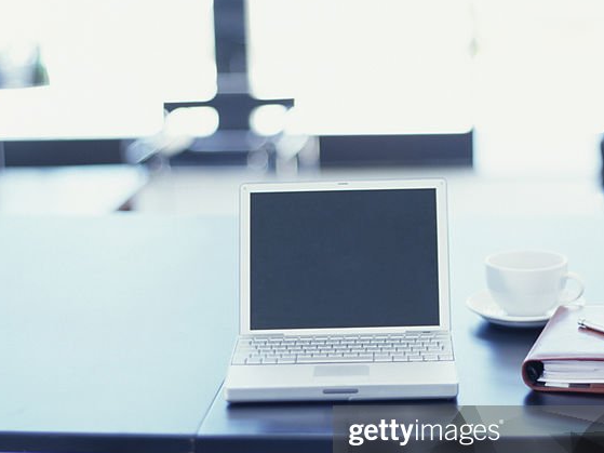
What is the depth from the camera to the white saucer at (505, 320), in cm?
162.0
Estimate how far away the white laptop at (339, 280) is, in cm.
152.5
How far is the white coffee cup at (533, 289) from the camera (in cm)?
160.6
